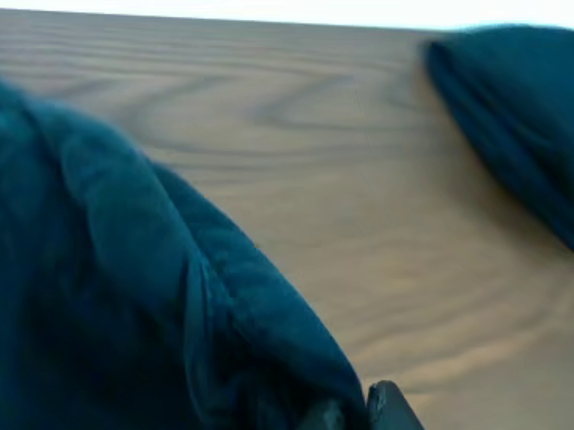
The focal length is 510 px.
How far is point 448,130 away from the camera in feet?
1.60

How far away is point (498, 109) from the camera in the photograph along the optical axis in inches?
18.07

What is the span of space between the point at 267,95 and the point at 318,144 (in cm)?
5.8

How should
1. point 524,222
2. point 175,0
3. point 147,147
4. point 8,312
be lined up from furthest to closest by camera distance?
1. point 524,222
2. point 175,0
3. point 147,147
4. point 8,312

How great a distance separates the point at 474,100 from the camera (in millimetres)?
473

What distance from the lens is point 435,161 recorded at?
1.505 ft

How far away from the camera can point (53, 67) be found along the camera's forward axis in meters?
0.37

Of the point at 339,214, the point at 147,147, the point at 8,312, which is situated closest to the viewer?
the point at 8,312

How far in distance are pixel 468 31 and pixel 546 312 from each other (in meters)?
0.30

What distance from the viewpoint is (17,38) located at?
1.221 ft

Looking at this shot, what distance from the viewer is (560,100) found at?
1.515ft

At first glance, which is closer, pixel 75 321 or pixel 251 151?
pixel 75 321

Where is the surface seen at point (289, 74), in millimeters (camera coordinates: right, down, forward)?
(4, -122, 447)

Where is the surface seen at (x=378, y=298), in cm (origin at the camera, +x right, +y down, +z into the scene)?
(6.7, 6.1, 36.6)

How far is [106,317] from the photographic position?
0.26 meters

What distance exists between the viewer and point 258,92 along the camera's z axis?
0.42 meters

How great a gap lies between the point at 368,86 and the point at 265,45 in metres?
0.10

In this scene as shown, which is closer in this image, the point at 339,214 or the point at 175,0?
the point at 339,214

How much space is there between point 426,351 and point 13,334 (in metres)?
0.25

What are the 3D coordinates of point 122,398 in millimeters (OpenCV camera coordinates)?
(-80, 90, 259)

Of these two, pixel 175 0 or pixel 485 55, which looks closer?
pixel 175 0

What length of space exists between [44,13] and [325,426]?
401 millimetres

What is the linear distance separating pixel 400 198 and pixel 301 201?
0.299 feet
